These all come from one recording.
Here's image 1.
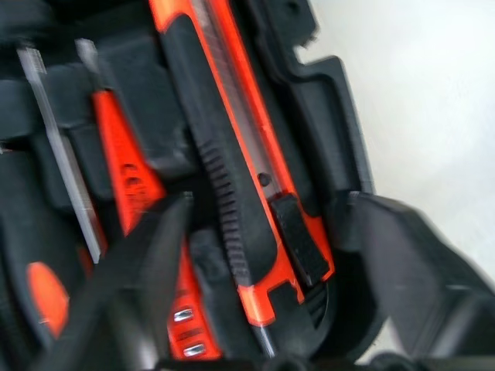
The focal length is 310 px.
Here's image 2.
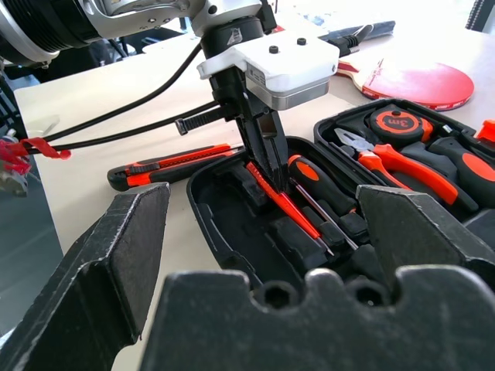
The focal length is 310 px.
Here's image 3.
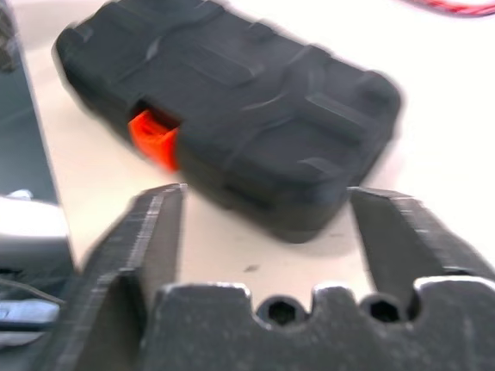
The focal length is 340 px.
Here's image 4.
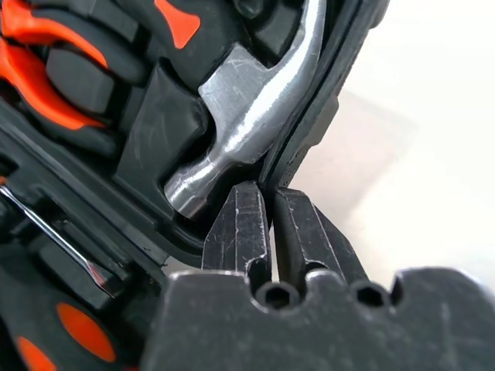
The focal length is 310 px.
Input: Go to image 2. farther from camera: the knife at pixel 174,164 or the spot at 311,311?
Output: the knife at pixel 174,164
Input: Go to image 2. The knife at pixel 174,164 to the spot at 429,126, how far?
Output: 263 millimetres
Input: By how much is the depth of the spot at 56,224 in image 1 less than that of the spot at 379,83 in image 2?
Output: 317 millimetres
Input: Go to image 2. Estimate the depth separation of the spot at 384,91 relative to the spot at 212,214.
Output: 139 millimetres
